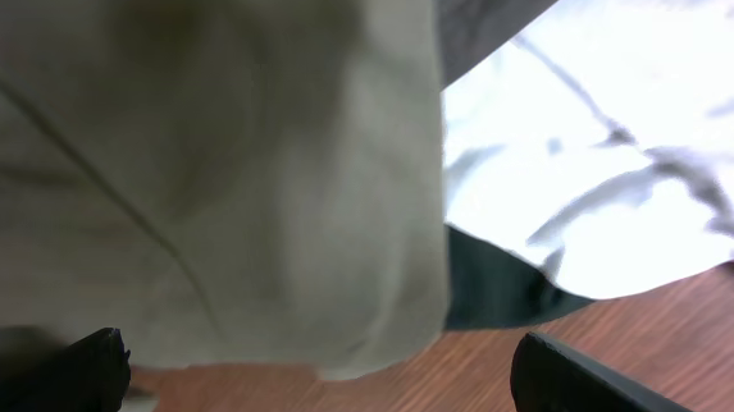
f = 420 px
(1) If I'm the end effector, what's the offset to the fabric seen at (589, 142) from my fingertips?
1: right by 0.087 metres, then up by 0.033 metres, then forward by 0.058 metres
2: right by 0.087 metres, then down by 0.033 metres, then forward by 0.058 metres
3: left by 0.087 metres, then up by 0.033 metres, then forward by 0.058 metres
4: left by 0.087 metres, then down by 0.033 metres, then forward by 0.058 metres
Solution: 1
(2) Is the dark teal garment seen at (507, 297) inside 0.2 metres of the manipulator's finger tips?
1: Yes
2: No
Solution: 1
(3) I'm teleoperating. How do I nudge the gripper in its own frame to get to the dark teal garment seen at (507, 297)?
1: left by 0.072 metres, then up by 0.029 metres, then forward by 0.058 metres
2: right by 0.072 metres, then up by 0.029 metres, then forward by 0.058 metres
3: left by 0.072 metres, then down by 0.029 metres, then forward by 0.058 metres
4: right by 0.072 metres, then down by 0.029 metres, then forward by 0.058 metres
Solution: 4
